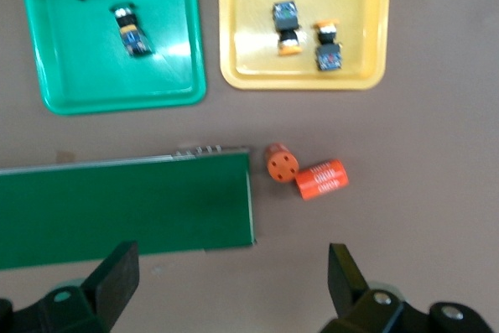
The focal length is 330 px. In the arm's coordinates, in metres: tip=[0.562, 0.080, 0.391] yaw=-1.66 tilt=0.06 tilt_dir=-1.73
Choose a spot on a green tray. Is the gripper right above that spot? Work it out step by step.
Green tray: pixel (113, 86)
Going straight down, the gripper lands at: (235, 140)
Error right in the image ~ -0.196 m
Error up in the image ~ 0.093 m
Image right, in the arm's axes = (cos(yaw), sin(yaw)) = (cos(-1.66), sin(-1.66)) = (-0.089, -0.996)
Image up, in the arm's axes = (-sin(yaw), cos(yaw)) = (0.996, -0.089)
Move = error right * image right + error up * image up = -0.196 * (-0.089, -0.996) + 0.093 * (0.996, -0.089) = (0.110, 0.187) m
Goal = tip + move = (0.562, 0.080) + (0.110, 0.187) = (0.672, 0.267) m
Length of the move = sqrt(0.110**2 + 0.187**2) = 0.217 m
Lined up (within 0.02 m)? 0.217 >= 0.02, so no
